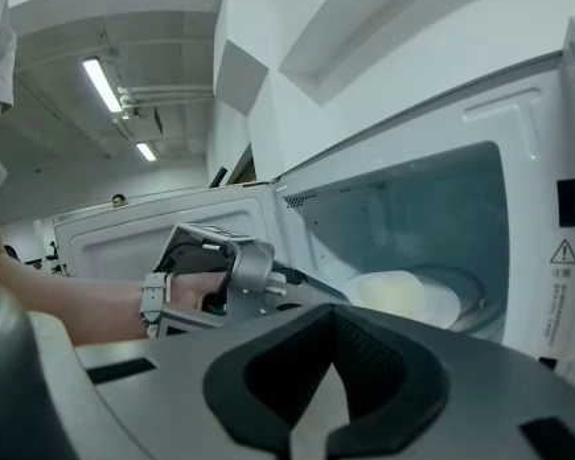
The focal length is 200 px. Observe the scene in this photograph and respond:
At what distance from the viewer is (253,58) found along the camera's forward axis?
23.76 inches

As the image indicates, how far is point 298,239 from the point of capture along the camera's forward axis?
331mm

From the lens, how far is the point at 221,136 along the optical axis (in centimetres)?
237.2

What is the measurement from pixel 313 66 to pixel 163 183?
17.499ft

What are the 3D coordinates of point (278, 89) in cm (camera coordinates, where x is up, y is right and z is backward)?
(50.3, -5.5, -63.1)

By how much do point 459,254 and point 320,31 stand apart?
0.714 m

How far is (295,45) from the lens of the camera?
0.497 meters

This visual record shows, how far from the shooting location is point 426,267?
0.992 feet

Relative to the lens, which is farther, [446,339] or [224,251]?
[224,251]

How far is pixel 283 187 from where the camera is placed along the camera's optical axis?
30.4 centimetres

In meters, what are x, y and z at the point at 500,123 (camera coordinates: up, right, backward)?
(0.050, 0.100, -0.053)

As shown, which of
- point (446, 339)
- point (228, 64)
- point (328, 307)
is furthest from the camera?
point (228, 64)

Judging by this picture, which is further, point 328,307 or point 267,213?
point 267,213

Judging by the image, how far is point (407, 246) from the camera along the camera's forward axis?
0.403 m

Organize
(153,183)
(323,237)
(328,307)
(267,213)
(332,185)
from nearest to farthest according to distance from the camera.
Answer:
1. (328,307)
2. (332,185)
3. (267,213)
4. (323,237)
5. (153,183)

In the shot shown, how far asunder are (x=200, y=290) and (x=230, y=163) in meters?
2.090

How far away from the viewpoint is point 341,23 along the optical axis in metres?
0.396

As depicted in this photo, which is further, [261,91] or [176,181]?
[176,181]

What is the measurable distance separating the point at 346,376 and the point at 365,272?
0.321 metres

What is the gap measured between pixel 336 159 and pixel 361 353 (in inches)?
6.24

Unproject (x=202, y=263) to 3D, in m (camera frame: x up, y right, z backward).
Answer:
(-0.031, -0.078, -0.186)

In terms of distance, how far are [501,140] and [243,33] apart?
91.4 centimetres

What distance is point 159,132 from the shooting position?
376.7 centimetres
